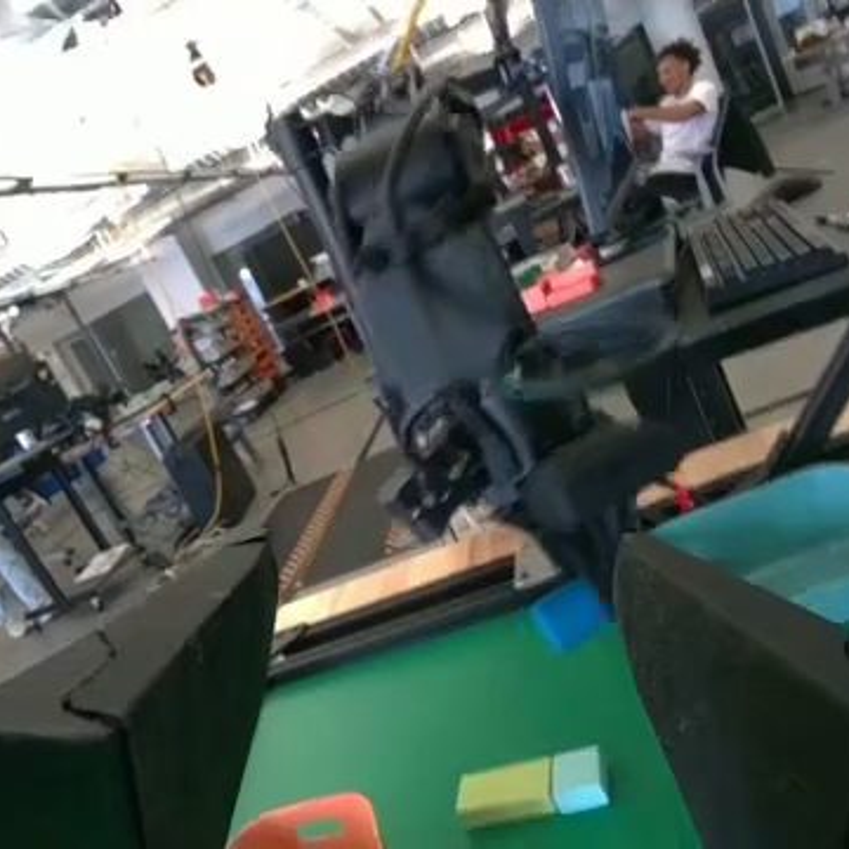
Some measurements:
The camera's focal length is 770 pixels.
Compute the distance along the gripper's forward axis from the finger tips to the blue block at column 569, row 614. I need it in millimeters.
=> 259 millimeters
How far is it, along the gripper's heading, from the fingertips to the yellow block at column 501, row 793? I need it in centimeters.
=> 26.2 centimeters
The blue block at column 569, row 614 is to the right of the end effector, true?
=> yep
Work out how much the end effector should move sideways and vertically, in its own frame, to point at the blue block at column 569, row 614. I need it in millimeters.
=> right 92 millimeters, down 179 millimeters
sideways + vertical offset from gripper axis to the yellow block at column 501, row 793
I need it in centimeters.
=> right 6.3 centimeters, down 30.8 centimeters
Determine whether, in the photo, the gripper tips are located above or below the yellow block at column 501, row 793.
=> above
